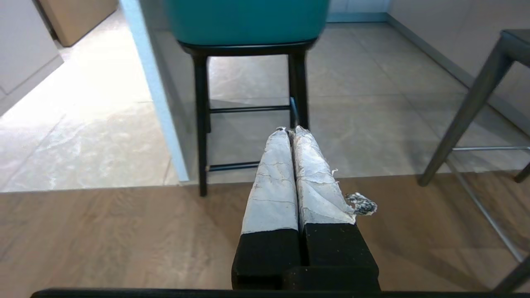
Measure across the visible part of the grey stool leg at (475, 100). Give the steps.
Real span ≈ 50.1 cm
Edges: (424, 185), (504, 53)
Span in pixels = √((504 − 424)² + (185 − 53)²) = 154 px
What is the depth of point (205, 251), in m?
0.822
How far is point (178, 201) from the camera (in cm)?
95.3
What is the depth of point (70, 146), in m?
1.166
